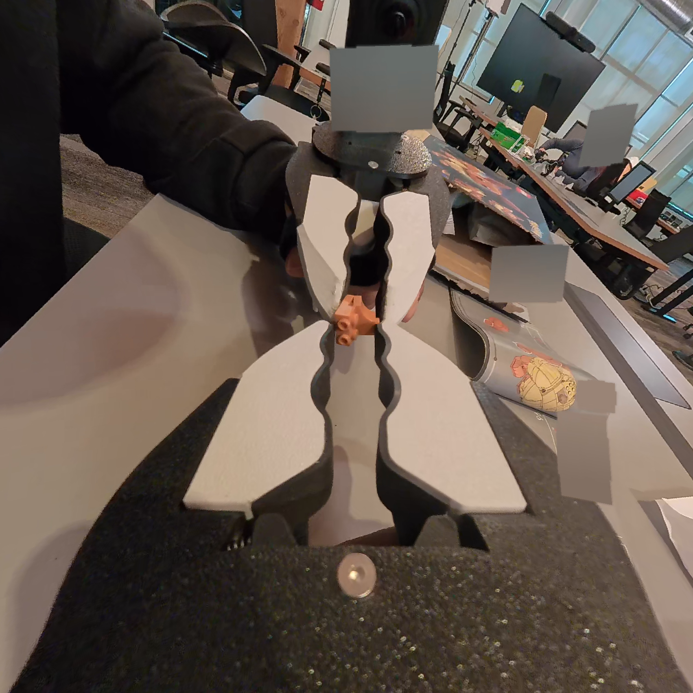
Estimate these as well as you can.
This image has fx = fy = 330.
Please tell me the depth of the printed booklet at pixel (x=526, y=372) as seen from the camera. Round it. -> Approx. 27 cm.
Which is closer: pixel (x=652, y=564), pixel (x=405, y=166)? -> Pixel (x=405, y=166).
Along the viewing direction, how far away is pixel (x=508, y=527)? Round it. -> Approx. 6 cm.
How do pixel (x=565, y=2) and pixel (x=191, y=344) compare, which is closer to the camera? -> Pixel (x=191, y=344).
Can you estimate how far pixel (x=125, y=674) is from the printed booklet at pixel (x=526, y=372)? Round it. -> Approx. 29 cm.
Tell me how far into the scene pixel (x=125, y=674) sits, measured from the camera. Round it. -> Approx. 4 cm.
